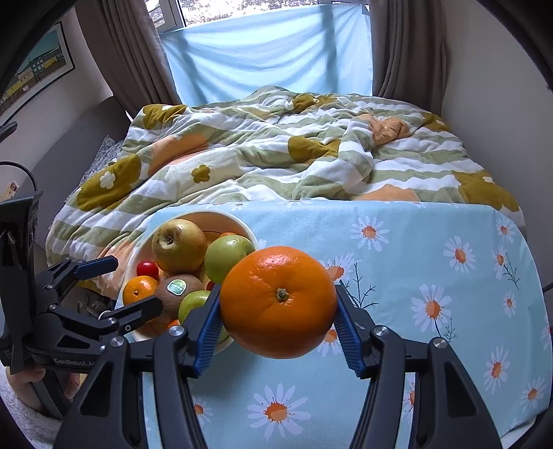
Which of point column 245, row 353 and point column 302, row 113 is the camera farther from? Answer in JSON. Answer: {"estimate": "point column 302, row 113"}
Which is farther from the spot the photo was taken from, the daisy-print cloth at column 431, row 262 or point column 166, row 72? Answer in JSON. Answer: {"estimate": "point column 166, row 72"}
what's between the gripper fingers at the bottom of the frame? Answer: A round orange fruit is between the two black fingers.
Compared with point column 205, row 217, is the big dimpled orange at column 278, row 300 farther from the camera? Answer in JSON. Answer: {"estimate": false}
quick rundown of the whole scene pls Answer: A table with a light blue floral cloth sits in front of a bed covered by a green, white and orange patterned blanket. There's a round dish of mixed fruit on the table, with black robot hardware reaching in from the left and the bottom. A window with curtains is at the back.
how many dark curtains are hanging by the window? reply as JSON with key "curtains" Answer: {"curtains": 2}
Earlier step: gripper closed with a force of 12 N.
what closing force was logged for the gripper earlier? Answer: The logged closing force was 12 N.
